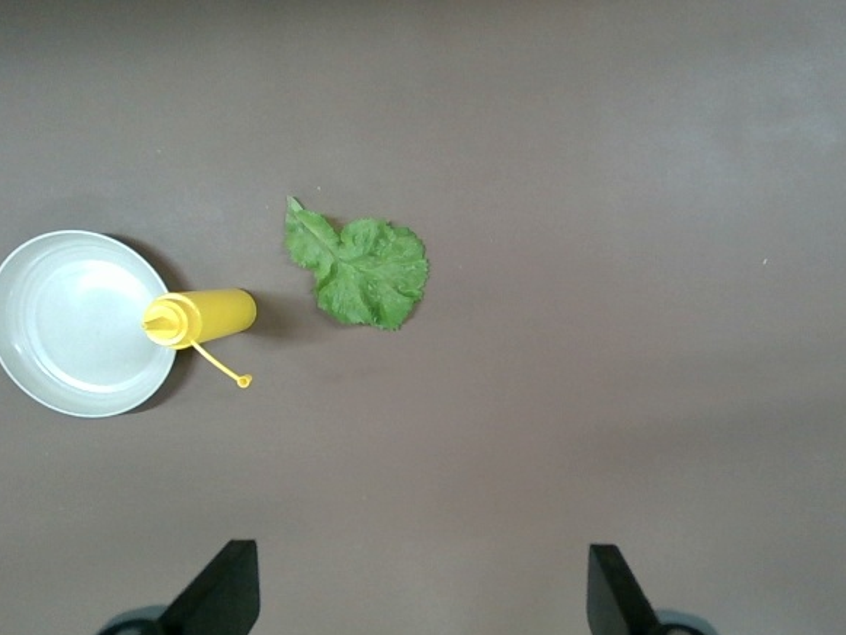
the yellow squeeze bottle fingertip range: 38.1 centimeters
